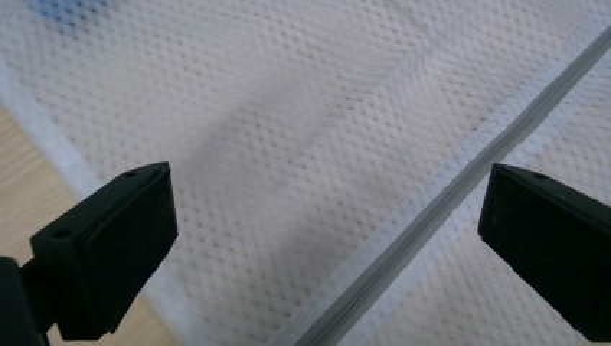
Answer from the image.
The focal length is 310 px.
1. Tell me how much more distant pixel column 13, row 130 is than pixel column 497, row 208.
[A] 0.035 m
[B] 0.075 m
B
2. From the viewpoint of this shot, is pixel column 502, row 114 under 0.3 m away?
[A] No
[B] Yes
B
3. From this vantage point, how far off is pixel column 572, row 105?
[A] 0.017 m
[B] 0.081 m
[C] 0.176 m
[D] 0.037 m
C
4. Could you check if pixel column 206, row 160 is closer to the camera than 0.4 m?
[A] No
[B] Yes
B
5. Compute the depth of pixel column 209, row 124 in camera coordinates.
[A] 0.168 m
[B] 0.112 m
A
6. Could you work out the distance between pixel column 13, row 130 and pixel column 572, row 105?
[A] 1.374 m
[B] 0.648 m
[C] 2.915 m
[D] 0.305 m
D
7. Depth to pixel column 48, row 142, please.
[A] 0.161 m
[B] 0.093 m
A
